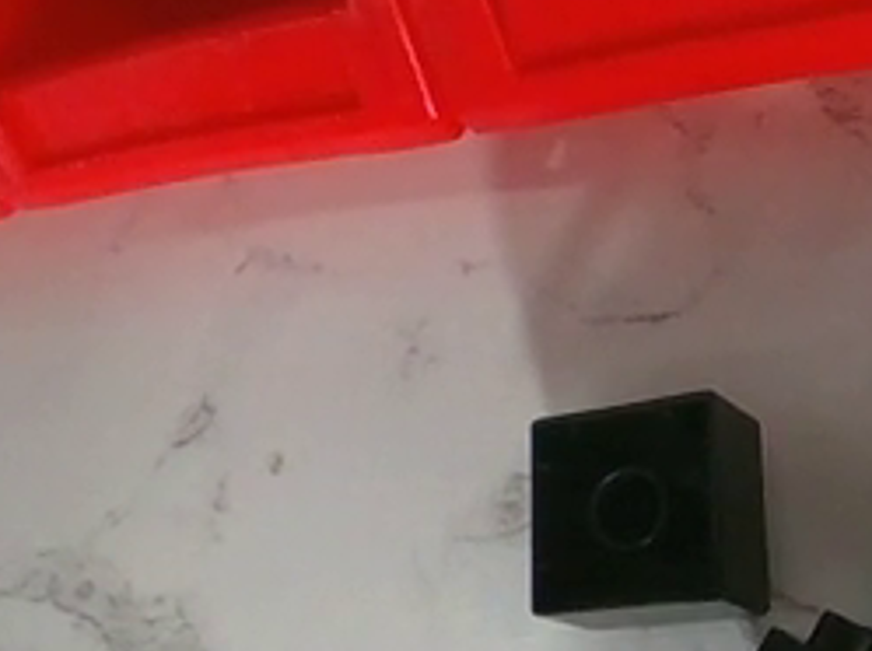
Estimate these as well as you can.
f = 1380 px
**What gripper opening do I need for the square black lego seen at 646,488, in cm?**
3.5

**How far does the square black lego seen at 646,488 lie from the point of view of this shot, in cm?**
20.9

